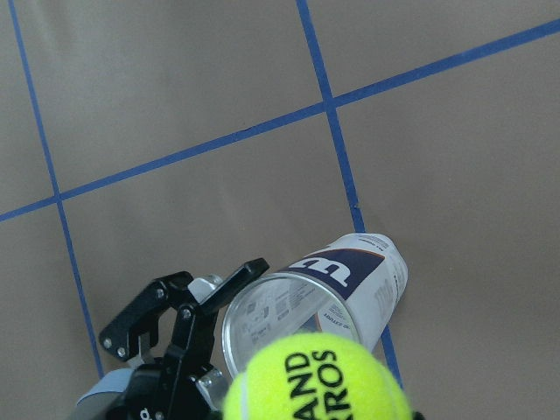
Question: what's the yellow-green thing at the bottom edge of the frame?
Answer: Looks like a tennis ball

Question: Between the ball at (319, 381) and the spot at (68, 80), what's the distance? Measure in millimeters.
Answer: About 531 mm.

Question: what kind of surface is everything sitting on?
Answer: Grey-brown surface with a blue line grid

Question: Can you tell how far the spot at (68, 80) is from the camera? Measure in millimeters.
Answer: About 517 mm.

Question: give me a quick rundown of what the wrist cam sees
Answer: The camera looks down at a plain grey-brown surface crossed by blue lines. Near the bottom there's a bright yellow-green ball with dark lettering, and behind it a white cylindrical container with a dark label lying on its side. Black gripper parts show at the lower left.

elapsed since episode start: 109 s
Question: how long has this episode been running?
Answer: 109 s

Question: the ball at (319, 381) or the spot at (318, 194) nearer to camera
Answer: The ball at (319, 381).

